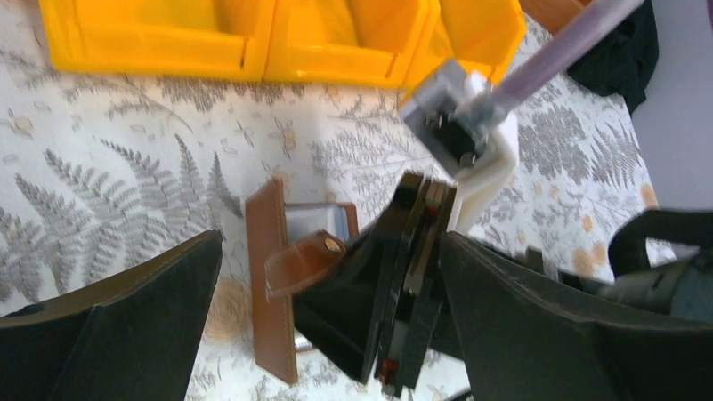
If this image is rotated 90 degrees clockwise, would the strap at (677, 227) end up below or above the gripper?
Below.

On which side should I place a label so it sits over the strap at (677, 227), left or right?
Right.

